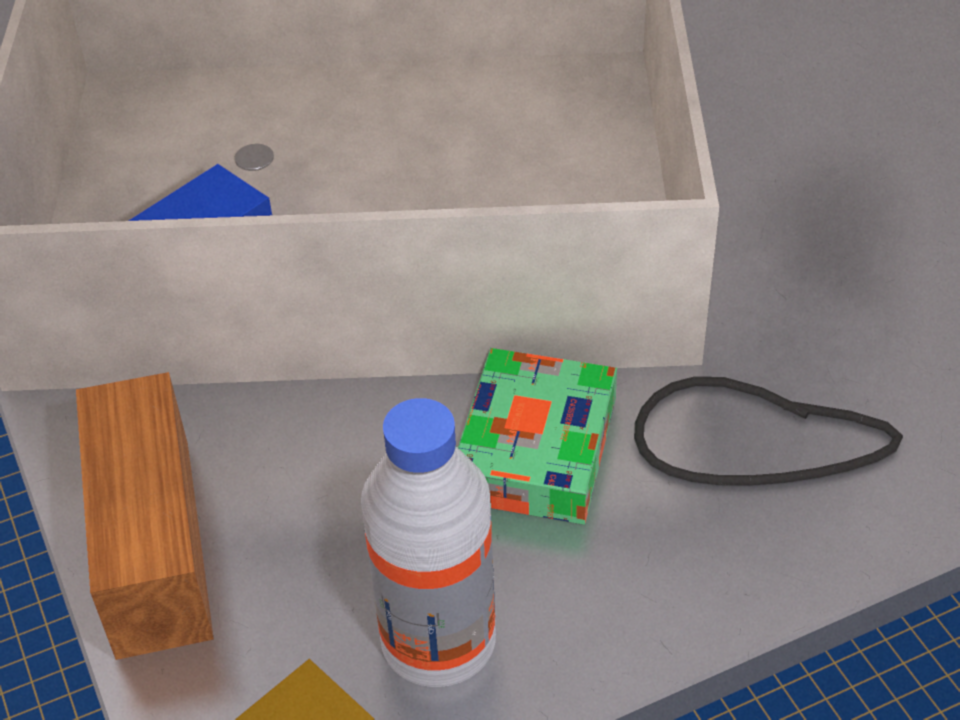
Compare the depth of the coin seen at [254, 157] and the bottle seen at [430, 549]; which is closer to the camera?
bottle

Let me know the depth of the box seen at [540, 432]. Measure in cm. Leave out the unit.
82.2

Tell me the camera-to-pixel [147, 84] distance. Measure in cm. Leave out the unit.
107.7

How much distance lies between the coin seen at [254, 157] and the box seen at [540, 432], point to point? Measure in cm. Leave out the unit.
31.5

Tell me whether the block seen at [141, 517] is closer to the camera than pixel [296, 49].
Yes.

